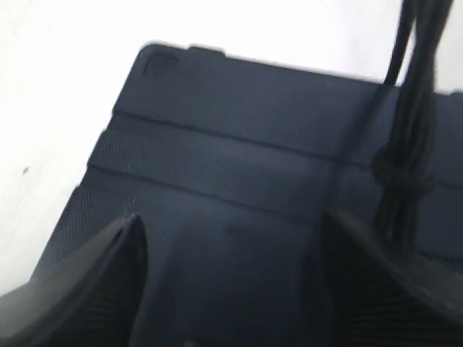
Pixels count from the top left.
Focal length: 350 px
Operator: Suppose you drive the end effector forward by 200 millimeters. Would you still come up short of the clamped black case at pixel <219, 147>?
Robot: no
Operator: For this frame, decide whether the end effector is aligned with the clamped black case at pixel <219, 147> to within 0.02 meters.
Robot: yes
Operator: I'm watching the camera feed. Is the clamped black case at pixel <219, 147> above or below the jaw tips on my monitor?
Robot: above
